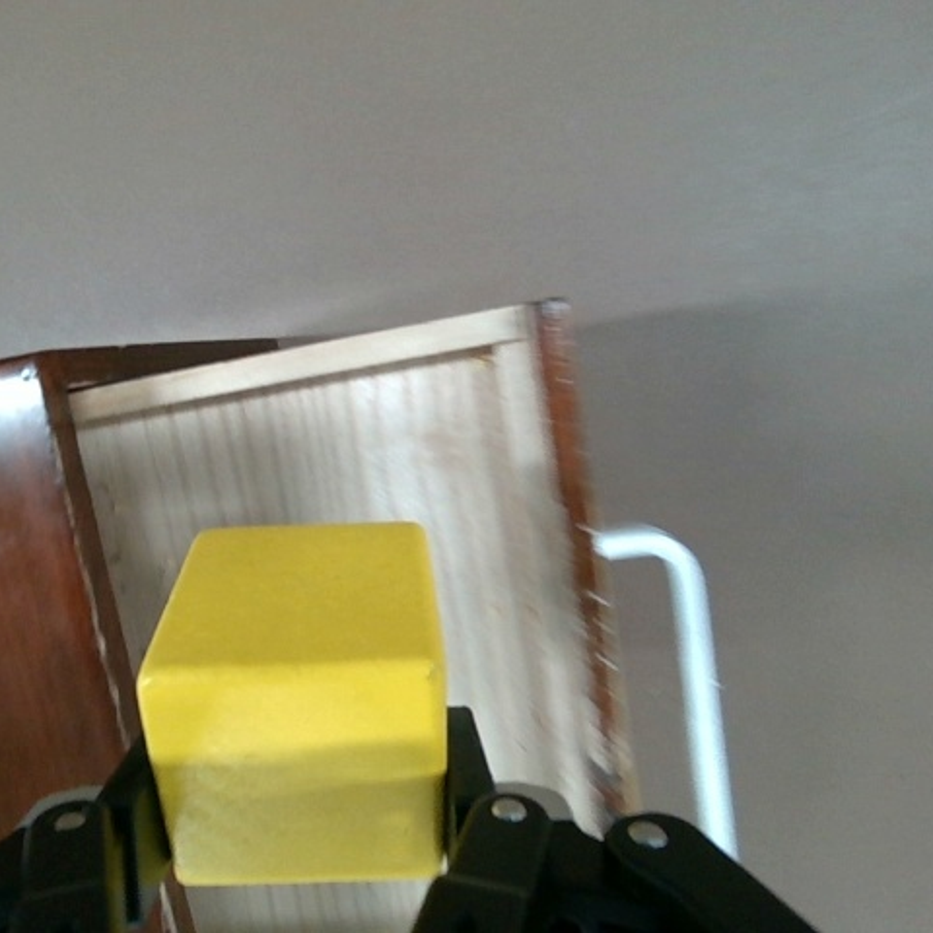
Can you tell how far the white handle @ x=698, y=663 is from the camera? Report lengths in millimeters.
382
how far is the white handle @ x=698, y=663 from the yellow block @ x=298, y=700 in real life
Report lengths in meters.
0.321
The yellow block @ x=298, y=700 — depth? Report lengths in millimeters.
125
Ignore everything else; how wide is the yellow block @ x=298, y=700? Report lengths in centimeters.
5.1
